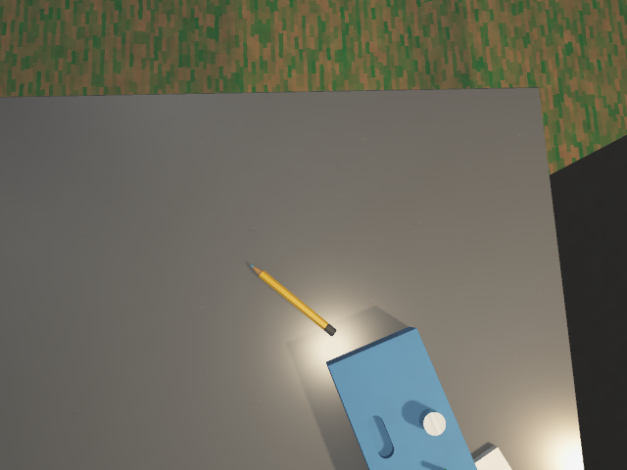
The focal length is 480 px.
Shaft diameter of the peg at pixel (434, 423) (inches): 1
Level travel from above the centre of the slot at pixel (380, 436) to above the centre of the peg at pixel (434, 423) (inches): 2
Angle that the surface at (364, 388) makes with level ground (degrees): 0
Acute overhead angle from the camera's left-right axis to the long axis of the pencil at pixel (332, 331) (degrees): 39
